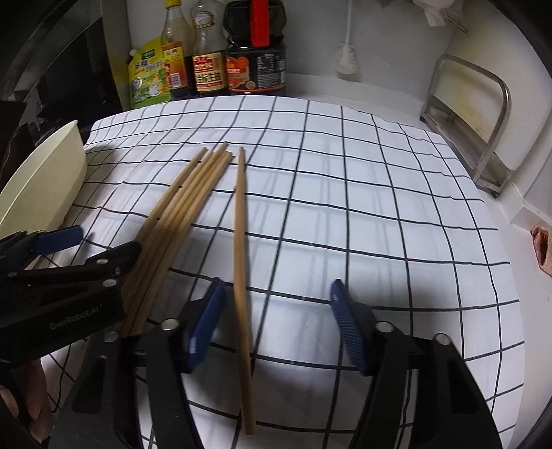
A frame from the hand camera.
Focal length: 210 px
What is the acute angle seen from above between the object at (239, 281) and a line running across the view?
~85°
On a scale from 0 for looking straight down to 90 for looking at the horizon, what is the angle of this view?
~38°
